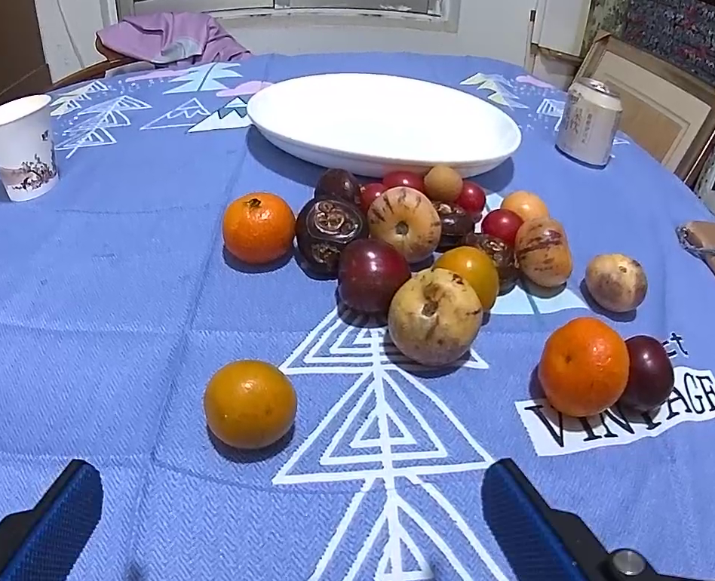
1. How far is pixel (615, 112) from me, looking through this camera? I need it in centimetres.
The z-distance from the camera to pixel (615, 112) is 42.1 centimetres.
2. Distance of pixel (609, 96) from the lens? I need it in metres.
The camera sees pixel (609, 96) at a depth of 0.416 metres.
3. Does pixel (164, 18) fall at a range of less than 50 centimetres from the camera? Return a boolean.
false
